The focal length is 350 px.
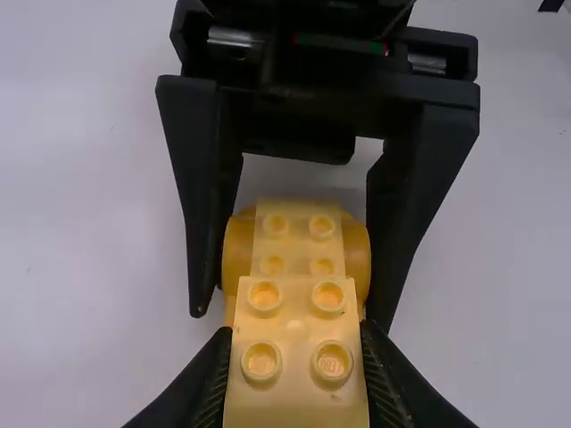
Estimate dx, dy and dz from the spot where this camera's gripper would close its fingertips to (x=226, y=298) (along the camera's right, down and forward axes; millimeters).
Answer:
(-25, -5, 30)

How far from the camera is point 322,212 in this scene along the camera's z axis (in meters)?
0.13

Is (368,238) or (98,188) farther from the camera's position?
(98,188)

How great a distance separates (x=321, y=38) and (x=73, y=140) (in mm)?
164

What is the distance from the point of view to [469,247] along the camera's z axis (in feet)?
0.56

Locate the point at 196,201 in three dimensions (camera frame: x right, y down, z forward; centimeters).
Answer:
(-3.2, -0.5, 11.4)

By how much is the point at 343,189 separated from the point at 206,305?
0.10 m

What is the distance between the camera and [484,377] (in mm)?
137

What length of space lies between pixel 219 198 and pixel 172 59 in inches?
7.00

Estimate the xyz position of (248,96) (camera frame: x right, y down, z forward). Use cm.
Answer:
(-1.4, -3.9, 11.2)

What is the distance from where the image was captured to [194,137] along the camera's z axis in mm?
108

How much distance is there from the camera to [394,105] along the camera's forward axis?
0.11 m

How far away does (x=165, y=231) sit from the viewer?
168mm

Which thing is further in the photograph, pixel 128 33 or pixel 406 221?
pixel 128 33

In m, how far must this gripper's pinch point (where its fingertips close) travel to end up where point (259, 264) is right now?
0.03

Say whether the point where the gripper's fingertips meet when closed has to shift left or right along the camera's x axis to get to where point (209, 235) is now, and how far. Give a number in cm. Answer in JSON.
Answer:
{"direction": "left", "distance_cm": 2.9}

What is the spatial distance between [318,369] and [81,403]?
0.10 m

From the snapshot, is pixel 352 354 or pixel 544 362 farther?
pixel 544 362

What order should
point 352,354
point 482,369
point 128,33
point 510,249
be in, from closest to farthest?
1. point 352,354
2. point 482,369
3. point 510,249
4. point 128,33

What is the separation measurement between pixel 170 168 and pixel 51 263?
2.84 inches

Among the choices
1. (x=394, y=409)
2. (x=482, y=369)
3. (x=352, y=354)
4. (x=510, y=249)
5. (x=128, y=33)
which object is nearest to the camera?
(x=394, y=409)

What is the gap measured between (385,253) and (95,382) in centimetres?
11.7

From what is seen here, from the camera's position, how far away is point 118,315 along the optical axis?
144 mm

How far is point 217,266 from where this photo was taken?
12.9 centimetres

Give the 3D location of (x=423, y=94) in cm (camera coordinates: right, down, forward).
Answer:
(4.0, -3.7, 10.5)

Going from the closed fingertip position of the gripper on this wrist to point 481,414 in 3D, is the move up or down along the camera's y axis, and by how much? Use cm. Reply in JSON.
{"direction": "down", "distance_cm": 4.0}

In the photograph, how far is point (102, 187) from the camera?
0.18m
